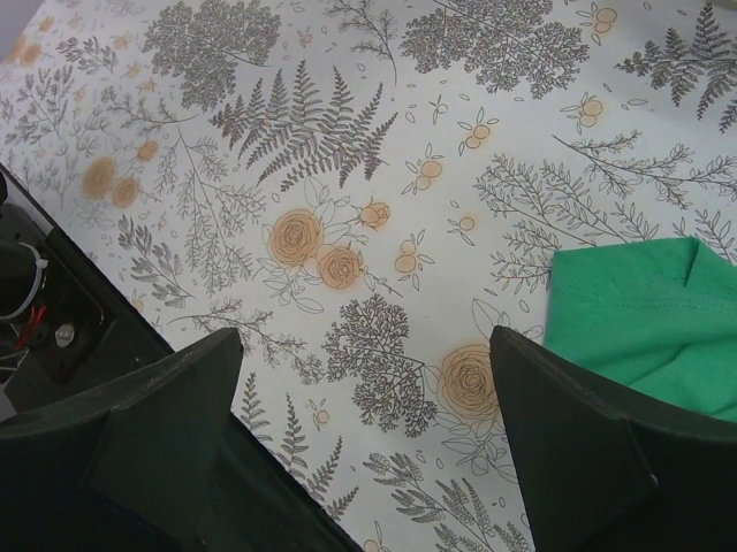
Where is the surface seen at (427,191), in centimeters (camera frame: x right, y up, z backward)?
(3.6, 5.4, -27.4)

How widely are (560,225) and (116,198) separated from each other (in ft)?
1.126

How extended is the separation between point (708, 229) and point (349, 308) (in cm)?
19.0

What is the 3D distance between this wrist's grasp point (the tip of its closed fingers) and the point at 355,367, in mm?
119

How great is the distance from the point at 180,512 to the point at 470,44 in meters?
0.297

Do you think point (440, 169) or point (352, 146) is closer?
point (440, 169)

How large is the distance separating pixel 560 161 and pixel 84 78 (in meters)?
0.445

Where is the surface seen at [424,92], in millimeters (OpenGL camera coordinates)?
(36, 122, -291)

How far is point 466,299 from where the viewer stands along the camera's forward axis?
250mm

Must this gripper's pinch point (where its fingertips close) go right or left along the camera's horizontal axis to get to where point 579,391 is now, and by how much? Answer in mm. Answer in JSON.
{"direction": "right", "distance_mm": 44}

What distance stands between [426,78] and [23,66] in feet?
1.518

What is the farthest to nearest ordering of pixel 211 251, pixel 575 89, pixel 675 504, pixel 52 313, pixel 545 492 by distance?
1. pixel 52 313
2. pixel 211 251
3. pixel 575 89
4. pixel 545 492
5. pixel 675 504

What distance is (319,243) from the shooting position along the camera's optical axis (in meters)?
0.293

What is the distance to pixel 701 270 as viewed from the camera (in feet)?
0.676

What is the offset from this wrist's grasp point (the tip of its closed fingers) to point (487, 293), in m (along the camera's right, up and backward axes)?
(0.066, 0.012, -0.097)

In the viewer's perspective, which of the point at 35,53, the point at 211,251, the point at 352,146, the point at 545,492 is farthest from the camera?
the point at 35,53

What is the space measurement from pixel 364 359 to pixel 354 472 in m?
0.062

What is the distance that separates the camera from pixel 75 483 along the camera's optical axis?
0.066 meters

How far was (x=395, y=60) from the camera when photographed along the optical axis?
12.02 inches

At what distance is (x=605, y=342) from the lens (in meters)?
0.211

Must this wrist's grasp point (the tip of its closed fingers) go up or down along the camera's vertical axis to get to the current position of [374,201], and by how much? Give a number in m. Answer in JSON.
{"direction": "up", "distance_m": 0.069}

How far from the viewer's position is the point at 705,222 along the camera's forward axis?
21.7 centimetres

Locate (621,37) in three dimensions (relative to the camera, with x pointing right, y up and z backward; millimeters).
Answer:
(143, 138, -253)

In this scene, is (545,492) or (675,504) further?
(545,492)

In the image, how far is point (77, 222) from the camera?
38.7 centimetres

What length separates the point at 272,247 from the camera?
306mm

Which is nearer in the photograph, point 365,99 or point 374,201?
point 374,201
